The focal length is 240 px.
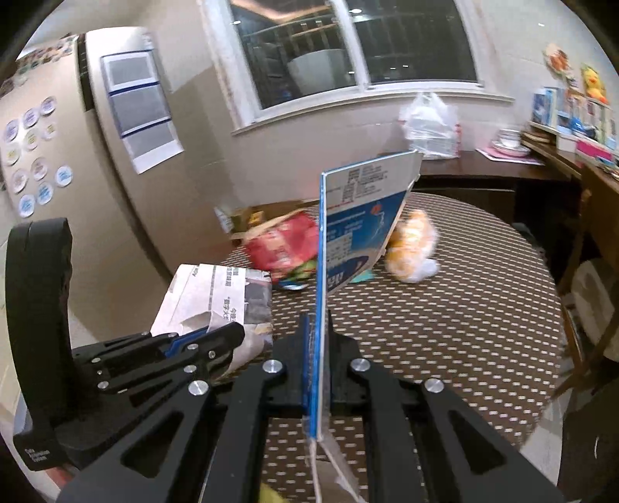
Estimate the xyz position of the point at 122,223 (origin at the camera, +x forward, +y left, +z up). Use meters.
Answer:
(0.702, 0.730, 0.143)

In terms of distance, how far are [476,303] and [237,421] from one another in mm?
277

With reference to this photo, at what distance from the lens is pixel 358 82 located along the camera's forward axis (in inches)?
38.91

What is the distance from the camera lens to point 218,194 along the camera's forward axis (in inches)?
63.94

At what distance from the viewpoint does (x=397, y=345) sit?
0.222 m

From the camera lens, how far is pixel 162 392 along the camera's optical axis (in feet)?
0.226

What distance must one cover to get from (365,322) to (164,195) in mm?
1011

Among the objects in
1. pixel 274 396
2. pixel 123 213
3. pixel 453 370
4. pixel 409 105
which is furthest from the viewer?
pixel 409 105

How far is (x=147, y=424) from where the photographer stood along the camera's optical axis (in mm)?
44

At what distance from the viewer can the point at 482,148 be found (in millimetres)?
888

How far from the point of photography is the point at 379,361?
21.3 centimetres

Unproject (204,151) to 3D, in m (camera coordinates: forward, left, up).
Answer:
(1.419, 0.746, 0.759)

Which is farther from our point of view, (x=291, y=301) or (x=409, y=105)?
(x=409, y=105)

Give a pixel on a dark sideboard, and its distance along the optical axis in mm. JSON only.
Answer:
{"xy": [484, 170], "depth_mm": 685}

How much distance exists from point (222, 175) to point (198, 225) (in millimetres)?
590

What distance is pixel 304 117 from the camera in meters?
1.126

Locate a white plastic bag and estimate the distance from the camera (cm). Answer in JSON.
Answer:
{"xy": [430, 128], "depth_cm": 78.9}

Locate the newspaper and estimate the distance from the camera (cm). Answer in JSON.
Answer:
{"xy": [224, 294], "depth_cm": 23.7}

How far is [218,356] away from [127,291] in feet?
2.901

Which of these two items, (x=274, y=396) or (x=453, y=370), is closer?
(x=274, y=396)
